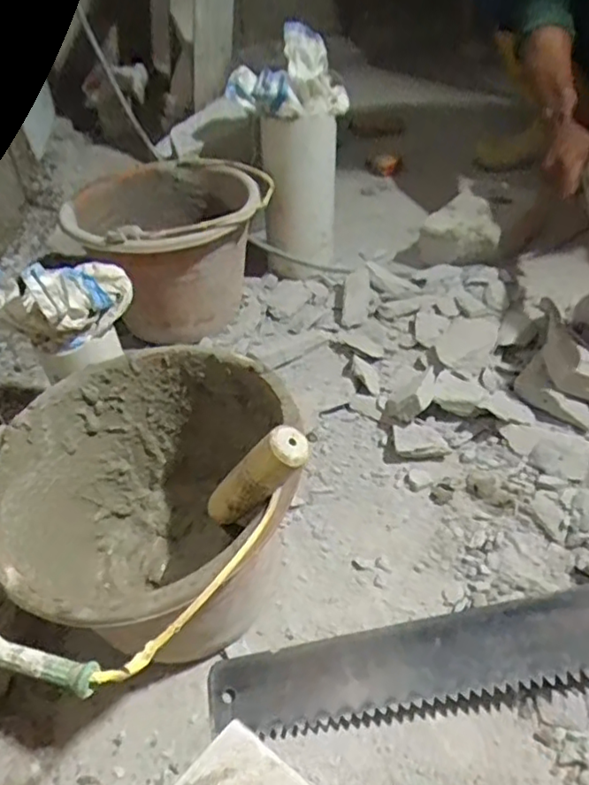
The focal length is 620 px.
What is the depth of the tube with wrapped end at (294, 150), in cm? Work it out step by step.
Edge pixels: (289, 21), (296, 278)
Actual size ≈ 40.1 cm
Size in pixels = sqrt((296 - 289)^2 + (278 - 21)^2) = 257 px
Depth = focal length * actual size / size in pixels = 620 * 40.1 / 257 = 96.7 cm
